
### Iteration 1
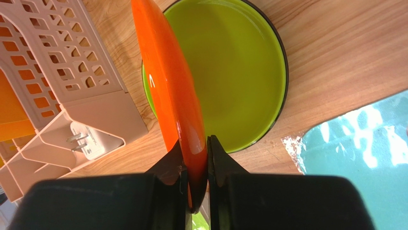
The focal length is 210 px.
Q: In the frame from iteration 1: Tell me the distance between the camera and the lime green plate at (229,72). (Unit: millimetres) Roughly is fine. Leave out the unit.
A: 195
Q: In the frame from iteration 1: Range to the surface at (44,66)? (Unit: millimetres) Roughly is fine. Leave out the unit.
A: 213

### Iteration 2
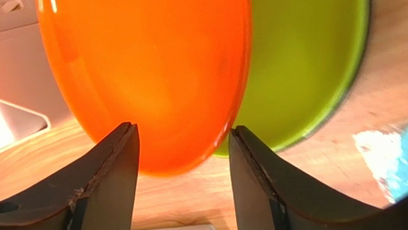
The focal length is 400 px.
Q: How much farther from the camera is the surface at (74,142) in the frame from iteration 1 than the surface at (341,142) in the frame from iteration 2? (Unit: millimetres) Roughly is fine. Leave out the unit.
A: 82
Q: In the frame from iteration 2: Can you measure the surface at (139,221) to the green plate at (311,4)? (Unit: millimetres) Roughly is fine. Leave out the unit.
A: 217
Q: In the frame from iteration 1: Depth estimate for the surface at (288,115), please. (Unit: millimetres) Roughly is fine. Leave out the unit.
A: 196
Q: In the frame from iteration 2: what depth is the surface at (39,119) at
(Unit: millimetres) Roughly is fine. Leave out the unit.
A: 254
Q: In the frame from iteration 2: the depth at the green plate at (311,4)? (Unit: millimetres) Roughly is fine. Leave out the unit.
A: 161
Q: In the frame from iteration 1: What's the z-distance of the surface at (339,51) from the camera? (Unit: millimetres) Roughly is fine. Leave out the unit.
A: 164
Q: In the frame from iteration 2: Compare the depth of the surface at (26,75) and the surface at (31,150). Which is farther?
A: surface at (31,150)
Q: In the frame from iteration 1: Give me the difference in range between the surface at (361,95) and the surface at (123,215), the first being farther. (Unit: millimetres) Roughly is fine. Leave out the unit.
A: 135
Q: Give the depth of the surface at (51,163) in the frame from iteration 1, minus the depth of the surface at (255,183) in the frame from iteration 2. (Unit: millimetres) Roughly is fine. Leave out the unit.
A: 230
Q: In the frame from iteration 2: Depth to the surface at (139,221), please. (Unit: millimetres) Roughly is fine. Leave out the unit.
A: 310
